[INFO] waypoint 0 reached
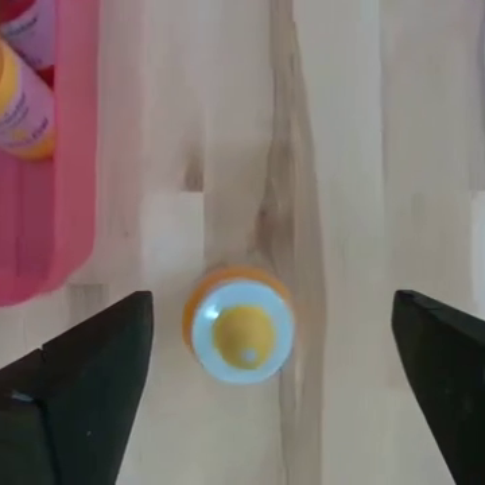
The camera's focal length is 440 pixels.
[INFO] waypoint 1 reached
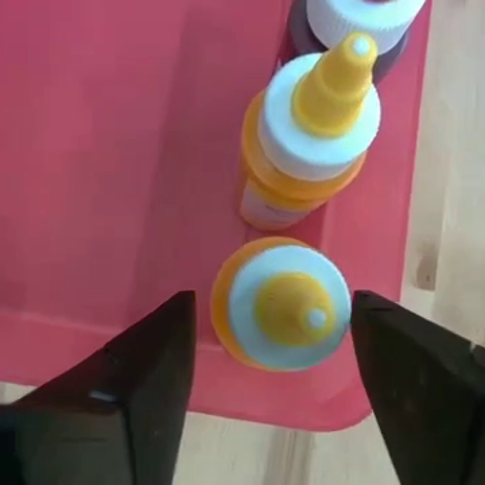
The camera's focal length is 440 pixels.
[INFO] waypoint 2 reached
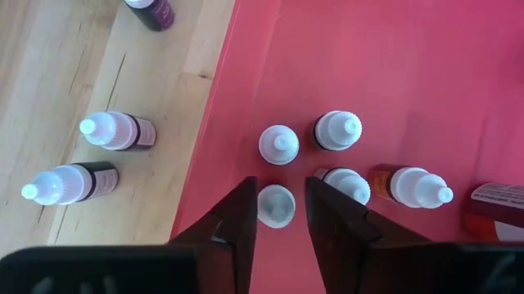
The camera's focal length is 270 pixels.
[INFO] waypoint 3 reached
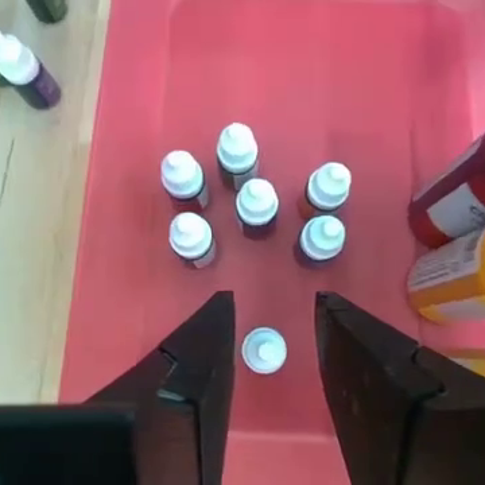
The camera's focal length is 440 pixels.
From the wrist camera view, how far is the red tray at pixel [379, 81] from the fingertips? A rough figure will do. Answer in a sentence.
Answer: Measured from the fingertips, the red tray at pixel [379, 81] is 180 millimeters away.
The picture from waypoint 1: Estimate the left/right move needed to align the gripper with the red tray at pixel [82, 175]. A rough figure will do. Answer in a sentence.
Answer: In the left-right direction, the red tray at pixel [82, 175] is displaced from the claw by 79 millimeters to the left.
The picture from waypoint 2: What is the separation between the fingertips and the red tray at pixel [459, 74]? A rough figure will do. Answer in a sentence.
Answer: The red tray at pixel [459, 74] lies roughly 130 millimeters from the fingertips.
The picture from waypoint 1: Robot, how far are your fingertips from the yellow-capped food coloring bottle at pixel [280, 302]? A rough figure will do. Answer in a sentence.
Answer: The distance separating the yellow-capped food coloring bottle at pixel [280, 302] from the fingertips is 9 millimeters.
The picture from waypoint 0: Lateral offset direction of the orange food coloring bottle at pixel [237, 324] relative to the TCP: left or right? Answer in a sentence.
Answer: Relative to the gripper, the orange food coloring bottle at pixel [237, 324] is on the left.
